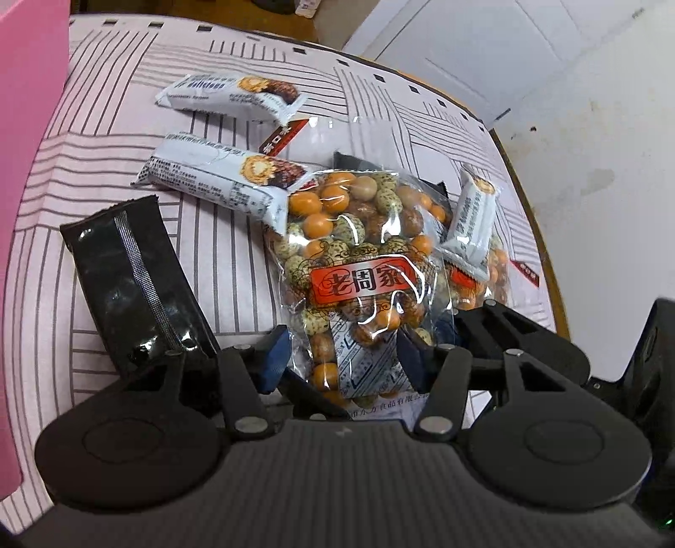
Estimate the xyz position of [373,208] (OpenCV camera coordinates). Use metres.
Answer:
(0.019, -0.031, 0.182)

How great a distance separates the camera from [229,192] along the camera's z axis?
0.501ft

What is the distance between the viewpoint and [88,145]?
5.63 inches

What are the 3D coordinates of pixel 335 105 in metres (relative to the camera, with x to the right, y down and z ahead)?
(-0.006, -0.149, 0.275)

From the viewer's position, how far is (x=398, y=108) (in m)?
0.336

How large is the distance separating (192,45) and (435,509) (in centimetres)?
34.3

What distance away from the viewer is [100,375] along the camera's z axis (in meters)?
0.112

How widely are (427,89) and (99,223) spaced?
0.448 m

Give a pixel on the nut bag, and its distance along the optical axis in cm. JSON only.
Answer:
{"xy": [359, 270], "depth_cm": 16.0}

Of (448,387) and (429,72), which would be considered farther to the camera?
(429,72)

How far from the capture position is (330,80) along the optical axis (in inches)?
11.38

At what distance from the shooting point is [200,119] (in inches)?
7.61

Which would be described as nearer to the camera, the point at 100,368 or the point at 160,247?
the point at 100,368

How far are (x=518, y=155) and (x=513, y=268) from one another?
145.5cm

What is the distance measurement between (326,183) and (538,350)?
0.151 meters

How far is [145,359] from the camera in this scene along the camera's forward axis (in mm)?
120

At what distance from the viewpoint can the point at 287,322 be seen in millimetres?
168

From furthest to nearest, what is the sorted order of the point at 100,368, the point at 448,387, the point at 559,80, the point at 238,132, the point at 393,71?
the point at 559,80 > the point at 393,71 > the point at 238,132 > the point at 100,368 > the point at 448,387
